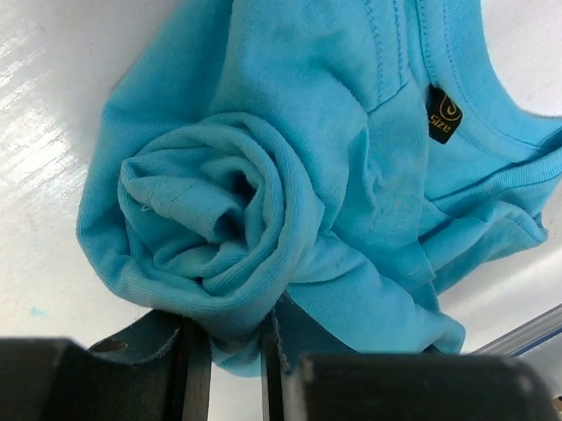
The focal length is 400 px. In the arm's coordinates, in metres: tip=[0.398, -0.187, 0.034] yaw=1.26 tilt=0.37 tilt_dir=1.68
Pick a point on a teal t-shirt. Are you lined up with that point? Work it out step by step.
Teal t-shirt: at (268, 163)
Where the gripper would land: (222, 230)
Error right in the image ~ 0.006 m
Error up in the image ~ 0.054 m
Image right, in the arm's axes = (cos(yaw), sin(yaw)) = (cos(1.26), sin(1.26)) = (0.306, 0.952)
Image up, in the arm's axes = (-sin(yaw), cos(yaw)) = (-0.952, 0.306)
Move = error right * image right + error up * image up = 0.006 * (0.306, 0.952) + 0.054 * (-0.952, 0.306) = (-0.050, 0.022) m
Target = tip + move = (0.398, -0.187) + (-0.050, 0.022) = (0.348, -0.165) m
Length of the move = sqrt((-0.050)**2 + 0.022**2) = 0.055 m
Lined up (within 0.02 m)? 0.055 >= 0.02, so no
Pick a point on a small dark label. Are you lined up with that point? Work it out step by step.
Small dark label: at (445, 117)
Where the gripper would land: (222, 230)
Error right in the image ~ 0.086 m
Error up in the image ~ 0.044 m
Image right, in the arm's axes = (cos(yaw), sin(yaw)) = (cos(1.26), sin(1.26)) = (0.306, 0.952)
Image up, in the arm's axes = (-sin(yaw), cos(yaw)) = (-0.952, 0.306)
Move = error right * image right + error up * image up = 0.086 * (0.306, 0.952) + 0.044 * (-0.952, 0.306) = (-0.016, 0.095) m
Target = tip + move = (0.398, -0.187) + (-0.016, 0.095) = (0.382, -0.092) m
Length of the move = sqrt((-0.016)**2 + 0.095**2) = 0.096 m
Lined up (within 0.02 m)? 0.096 >= 0.02, so no
